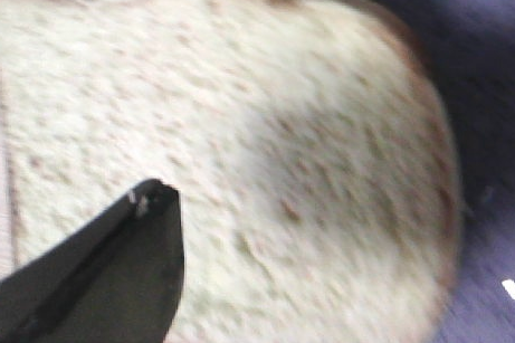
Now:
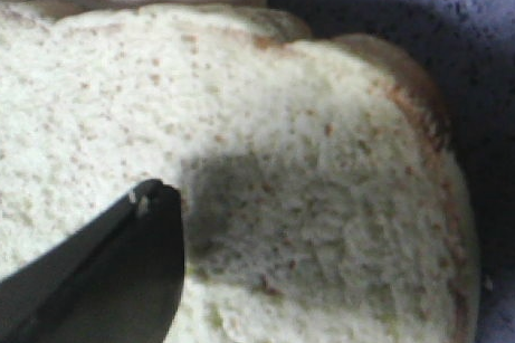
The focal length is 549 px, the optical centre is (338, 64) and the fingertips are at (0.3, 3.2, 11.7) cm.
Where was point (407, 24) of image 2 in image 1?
out of view
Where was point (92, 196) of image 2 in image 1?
[128, 148]
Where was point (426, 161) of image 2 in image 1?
[413, 88]
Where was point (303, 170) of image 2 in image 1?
[313, 105]
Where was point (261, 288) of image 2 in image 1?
[282, 211]
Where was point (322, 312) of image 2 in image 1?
[336, 226]
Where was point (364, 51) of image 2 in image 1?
[356, 5]
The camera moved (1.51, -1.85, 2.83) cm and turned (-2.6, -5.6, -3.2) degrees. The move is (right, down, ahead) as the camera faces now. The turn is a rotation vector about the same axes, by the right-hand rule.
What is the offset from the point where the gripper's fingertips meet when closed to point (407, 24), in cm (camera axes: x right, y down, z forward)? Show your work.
Same point in image 1: out of view, so can't triangulate
Estimated depth ≈ 13.9 cm
Right of the camera = (x - centre x) · depth / focal length = (407 - 338) · 13.9 / 549 = 1.7 cm
Down from the camera = (y - centre y) · depth / focal length = (24 - 64) · 13.9 / 549 = -1.0 cm
From the fingertips = (right, down, depth) - fingertips = (1.7, -1.0, 13.9) - (0.3, 3.2, 11.7) = (1.4, -4.2, 2.2) cm
Between the fingers? no
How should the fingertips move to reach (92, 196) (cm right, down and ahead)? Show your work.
Same point in image 1: (128, 148)
Lens distortion: small
Without the rotation = (128, 148) rotated by (2.6, 5.6, 3.2) degrees = (185, 110)
Shift in x = 185 - 92 = 93 px
Pixels from centre = 185 - 338 = -153 px
Depth = (focal length · move right - pixels from centre · move ahead) / shift = (549 · 1.51 - (-153) · 2.83) / 93 = (828.99 - (-432.99)) / 93 = 1261.98 / 93 = 13.6 cm
Right of the camera = (x - centre x) · depth / focal length = (92 - 338) · 13.6 / 549 = -6.1 cm
Down from the camera = (y - centre y) · depth / focal length = (196 - 64) · 13.6 / 549 = 3.3 cm
From the fingertips = (right, down, depth) - fingertips = (-6.1, 3.3, 13.6) - (0.3, 3.2, 11.7) = (-6.4, 0.1, 1.9) cm
Between the fingers? no
